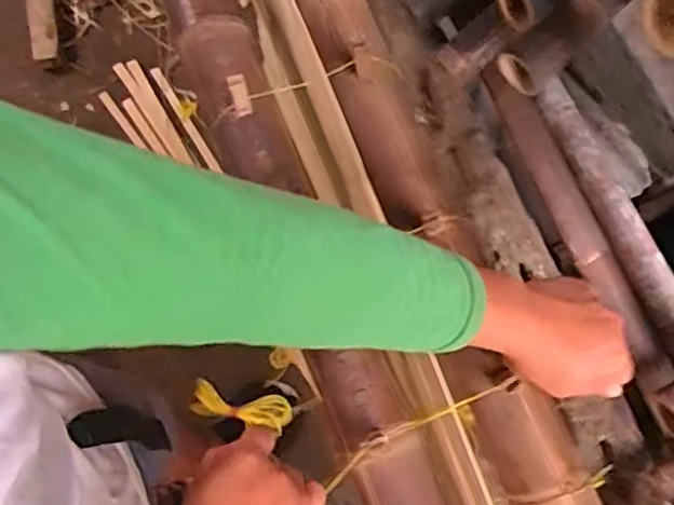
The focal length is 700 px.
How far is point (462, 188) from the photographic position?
1.323 meters

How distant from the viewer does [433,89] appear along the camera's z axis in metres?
1.338

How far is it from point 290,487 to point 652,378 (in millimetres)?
806

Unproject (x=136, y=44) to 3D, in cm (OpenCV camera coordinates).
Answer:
(-44.1, -45.7, 153.8)

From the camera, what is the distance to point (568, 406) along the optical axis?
1161 mm

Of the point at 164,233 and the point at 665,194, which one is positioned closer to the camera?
the point at 164,233

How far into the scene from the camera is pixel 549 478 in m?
0.562

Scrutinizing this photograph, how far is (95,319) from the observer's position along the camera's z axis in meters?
0.327

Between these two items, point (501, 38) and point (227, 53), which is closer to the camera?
point (227, 53)

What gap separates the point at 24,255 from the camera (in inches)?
10.88

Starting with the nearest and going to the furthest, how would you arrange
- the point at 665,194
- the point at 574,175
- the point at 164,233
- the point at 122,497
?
1. the point at 164,233
2. the point at 122,497
3. the point at 574,175
4. the point at 665,194

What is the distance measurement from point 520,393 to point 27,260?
0.414 metres

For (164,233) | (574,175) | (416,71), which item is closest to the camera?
(164,233)

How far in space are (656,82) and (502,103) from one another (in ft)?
2.025

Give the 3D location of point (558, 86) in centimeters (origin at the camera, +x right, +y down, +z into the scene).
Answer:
(39.2, -29.3, 123.5)

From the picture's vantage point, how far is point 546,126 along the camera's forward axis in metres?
1.244

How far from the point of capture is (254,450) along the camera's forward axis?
1.776 ft

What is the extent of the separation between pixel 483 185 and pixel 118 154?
1.050m

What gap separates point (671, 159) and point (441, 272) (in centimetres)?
147.9

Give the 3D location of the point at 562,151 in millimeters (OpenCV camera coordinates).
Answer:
(397, -178, 1232)

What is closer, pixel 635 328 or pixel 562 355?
pixel 562 355

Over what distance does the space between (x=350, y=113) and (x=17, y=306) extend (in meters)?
0.410

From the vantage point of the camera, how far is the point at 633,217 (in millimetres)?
1204
